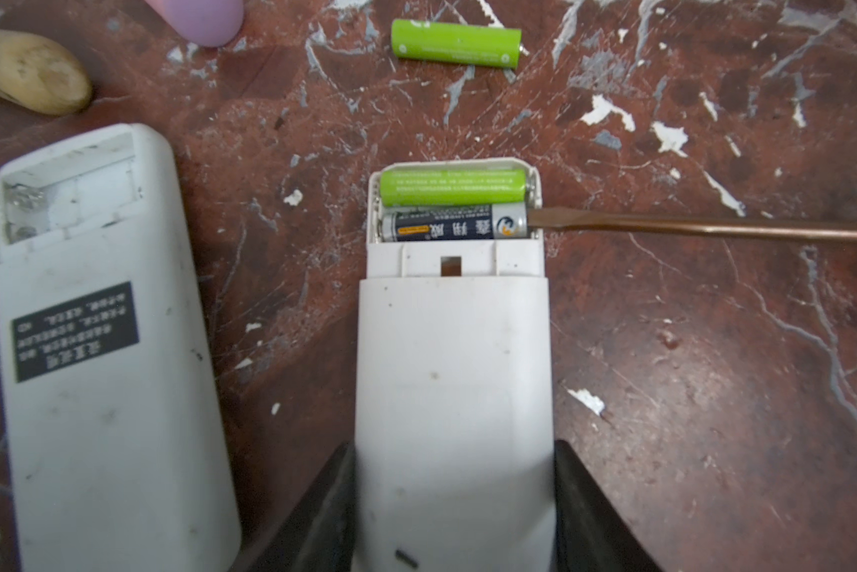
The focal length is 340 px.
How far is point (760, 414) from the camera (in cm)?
9.8
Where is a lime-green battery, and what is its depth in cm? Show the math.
Pixel: (458, 43)
Endpoints: (391, 37), (519, 49)
Span in the image = √((519 - 391)² + (49 - 37)²) = 129 px
Physical span ≈ 4.2 cm
Depth = focal length × physical span / span in the image = 340 × 4.2 / 129 = 11.1 cm
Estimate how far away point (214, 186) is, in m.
0.12
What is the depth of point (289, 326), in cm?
11.0
